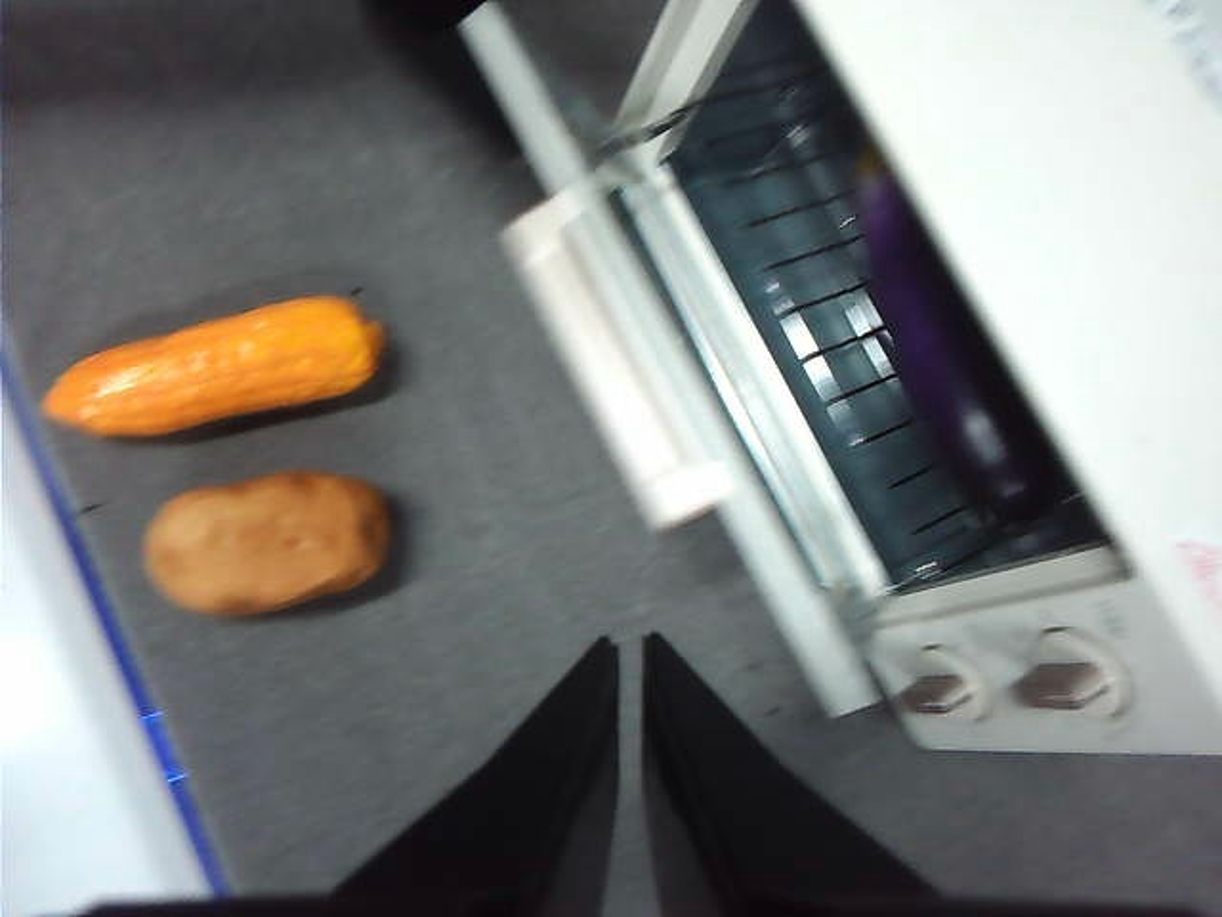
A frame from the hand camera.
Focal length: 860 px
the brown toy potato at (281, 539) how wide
0.053 m.
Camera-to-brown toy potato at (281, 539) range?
0.347 m.
